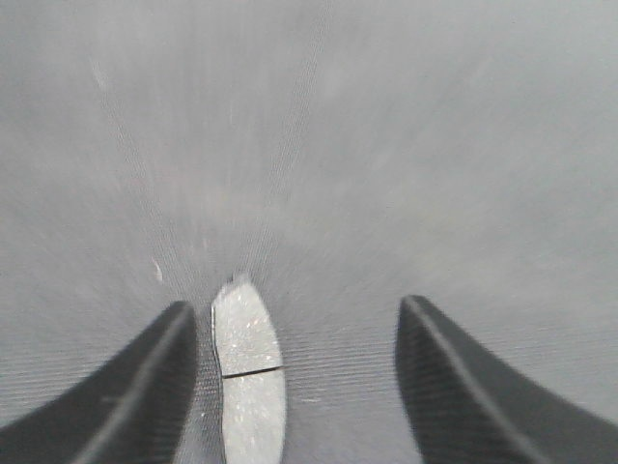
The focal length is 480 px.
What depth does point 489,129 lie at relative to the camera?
0.37 metres

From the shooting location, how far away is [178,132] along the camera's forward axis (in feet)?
1.04

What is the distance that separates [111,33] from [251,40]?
0.324 ft

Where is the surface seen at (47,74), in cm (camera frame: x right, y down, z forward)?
(-16.4, -9.0, 31.7)

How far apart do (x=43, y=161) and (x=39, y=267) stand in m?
0.07

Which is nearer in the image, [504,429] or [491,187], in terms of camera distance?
[504,429]

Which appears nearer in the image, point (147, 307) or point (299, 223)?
point (147, 307)

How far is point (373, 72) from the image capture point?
371mm

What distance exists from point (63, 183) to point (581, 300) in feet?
1.12

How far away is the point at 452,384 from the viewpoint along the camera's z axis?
84mm

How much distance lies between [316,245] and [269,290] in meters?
0.04

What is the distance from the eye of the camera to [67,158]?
0.30 meters

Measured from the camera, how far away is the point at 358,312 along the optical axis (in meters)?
0.29

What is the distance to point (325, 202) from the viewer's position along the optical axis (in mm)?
317

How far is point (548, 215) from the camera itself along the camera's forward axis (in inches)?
13.62

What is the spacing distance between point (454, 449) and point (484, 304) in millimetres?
245

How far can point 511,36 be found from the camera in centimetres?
41.5

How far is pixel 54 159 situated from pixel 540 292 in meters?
0.32

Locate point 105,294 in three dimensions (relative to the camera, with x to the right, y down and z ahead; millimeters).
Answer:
(-107, 46, 268)

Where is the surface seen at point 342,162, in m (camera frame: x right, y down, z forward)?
(0.031, -0.034, 0.332)

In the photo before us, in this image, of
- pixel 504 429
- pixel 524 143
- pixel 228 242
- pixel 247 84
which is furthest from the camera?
pixel 524 143

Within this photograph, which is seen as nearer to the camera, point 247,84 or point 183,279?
point 183,279

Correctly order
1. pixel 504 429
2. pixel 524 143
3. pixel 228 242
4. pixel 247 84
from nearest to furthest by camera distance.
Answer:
pixel 504 429
pixel 228 242
pixel 247 84
pixel 524 143
